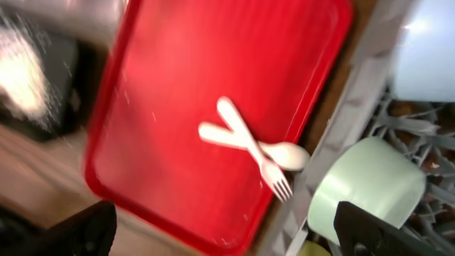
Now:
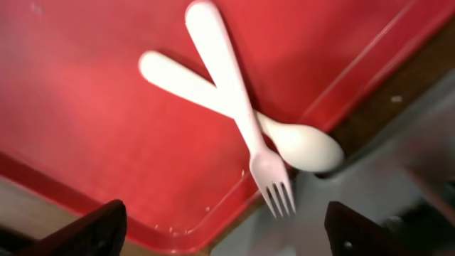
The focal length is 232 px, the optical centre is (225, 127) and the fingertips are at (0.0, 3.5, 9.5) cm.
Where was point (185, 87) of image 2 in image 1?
[220, 136]
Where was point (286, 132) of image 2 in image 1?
[276, 148]
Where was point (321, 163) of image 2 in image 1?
[299, 162]
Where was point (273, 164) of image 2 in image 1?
[273, 168]
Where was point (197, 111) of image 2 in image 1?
[229, 149]
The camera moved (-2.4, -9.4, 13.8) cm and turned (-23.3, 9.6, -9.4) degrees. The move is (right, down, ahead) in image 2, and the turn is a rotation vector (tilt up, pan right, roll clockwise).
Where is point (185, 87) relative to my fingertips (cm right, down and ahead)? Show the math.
In image 1: (220, 136)
Lens distortion: small
Without the rotation = (220, 136) rotated by (23.3, -9.6, 9.4) degrees = (185, 32)
Parallax in y = 32 - 87 = -55 px
Pixels from centre = 32 - 127 = -95 px
Depth = (focal length * move down - pixels from centre * move ahead) / parallax = (232 * (-9.4) - (-95) * 13.8) / (-55) = (-2180.8 - (-1311)) / (-55) = -869.8 / (-55) = 15.8 cm
Right of the camera = (x - centre x) * depth / focal length = (185 - 225) * 15.8 / 232 = -2.7 cm
Down from the camera = (y - centre y) * depth / focal length = (87 - 127) * 15.8 / 232 = -2.7 cm
Offset = (right, down, depth) - fingertips = (-2.7, -2.7, 15.8) - (0.0, 3.5, 9.5) = (-2.7, -6.2, 6.3) cm
Would closing now pinch that exact spot? no
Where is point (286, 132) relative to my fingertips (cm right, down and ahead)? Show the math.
In image 1: (276, 148)
Lens distortion: small
Without the rotation = (276, 148) rotated by (23.3, -9.6, 9.4) degrees = (241, 57)
Parallax in y = 57 - 132 = -75 px
Pixels from centre = 57 - 127 = -70 px
Depth = (focal length * move down - pixels from centre * move ahead) / parallax = (232 * (-9.4) - (-70) * 13.8) / (-75) = (-2180.8 - (-966)) / (-75) = -1214.8 / (-75) = 16.2 cm
Right of the camera = (x - centre x) * depth / focal length = (286 - 225) * 16.2 / 232 = 4.3 cm
Down from the camera = (y - centre y) * depth / focal length = (132 - 127) * 16.2 / 232 = 0.3 cm
Offset = (right, down, depth) - fingertips = (4.3, 0.3, 16.2) - (0.0, 3.5, 9.5) = (4.3, -3.2, 6.7) cm
Would closing now pinch that exact spot? no
